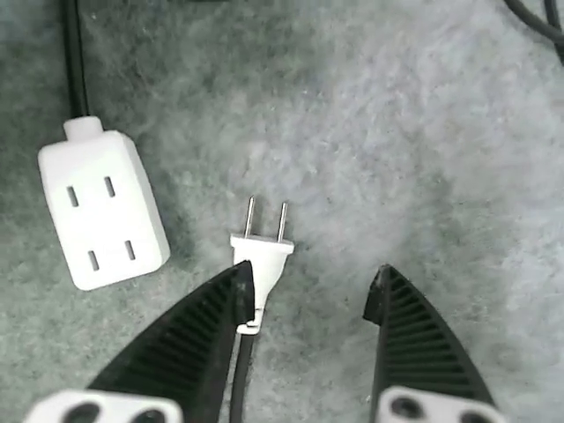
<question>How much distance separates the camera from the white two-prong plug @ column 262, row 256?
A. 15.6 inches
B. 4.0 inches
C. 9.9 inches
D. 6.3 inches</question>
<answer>D</answer>
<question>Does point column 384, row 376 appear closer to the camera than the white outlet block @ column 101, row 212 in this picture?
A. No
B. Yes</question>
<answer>B</answer>
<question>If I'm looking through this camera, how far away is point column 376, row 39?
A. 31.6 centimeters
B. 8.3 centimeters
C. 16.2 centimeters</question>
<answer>C</answer>
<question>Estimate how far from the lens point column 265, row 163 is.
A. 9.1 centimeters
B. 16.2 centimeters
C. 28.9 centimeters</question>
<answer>B</answer>
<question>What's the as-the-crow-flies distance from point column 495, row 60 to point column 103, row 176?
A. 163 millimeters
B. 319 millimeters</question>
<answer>A</answer>
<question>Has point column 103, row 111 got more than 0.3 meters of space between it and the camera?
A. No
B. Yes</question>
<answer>A</answer>
